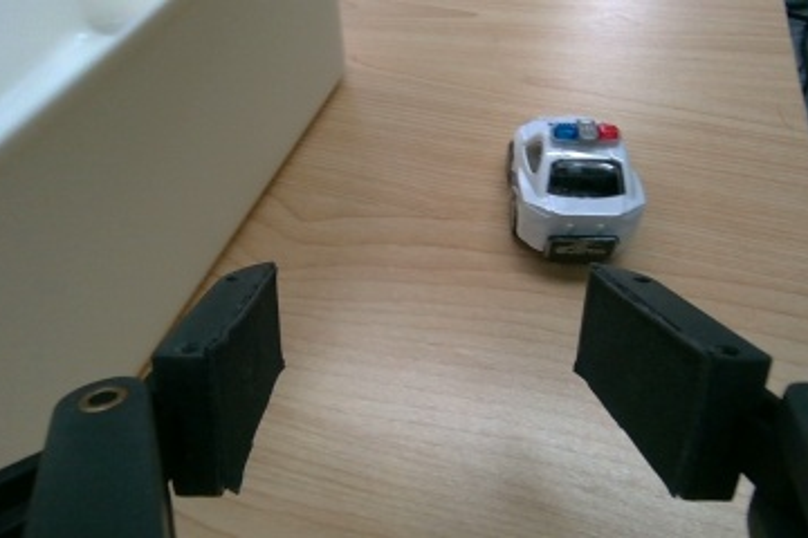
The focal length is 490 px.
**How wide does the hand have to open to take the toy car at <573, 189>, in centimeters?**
4.1 centimeters or so.

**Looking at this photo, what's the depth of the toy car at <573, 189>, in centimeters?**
Estimated at 15.7 centimeters.

